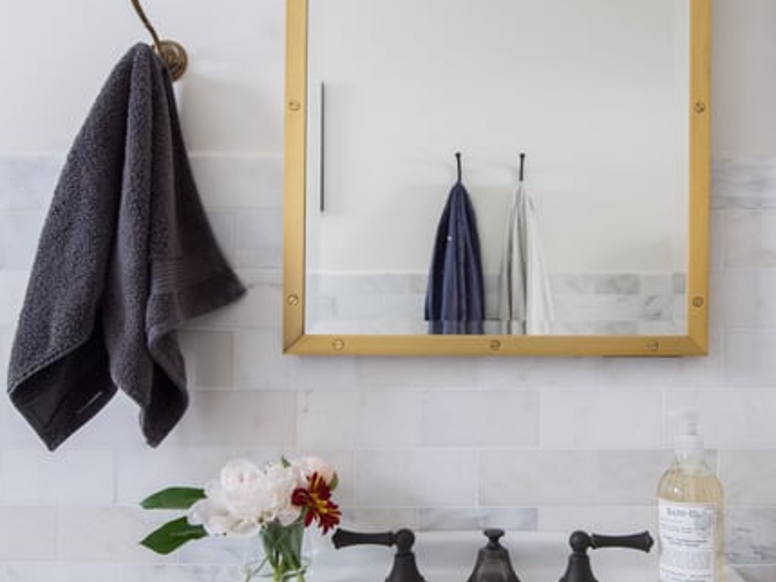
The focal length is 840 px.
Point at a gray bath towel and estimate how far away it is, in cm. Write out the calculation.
Position in the image: (120, 268)
Edge pixels: (66, 438), (152, 51)
Size in pixels = √((152 − 66)² + (438 − 51)²) = 396 px
Actual size ≈ 50.5 cm
Distance = focal length × actual size / size in pixels = 840 × 50.5 / 396 = 107.1 cm
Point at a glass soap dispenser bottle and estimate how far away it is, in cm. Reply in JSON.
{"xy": [691, 528], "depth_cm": 100.5}
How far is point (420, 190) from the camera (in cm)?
116.1
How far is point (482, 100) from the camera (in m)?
1.159
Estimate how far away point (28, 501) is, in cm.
118.0
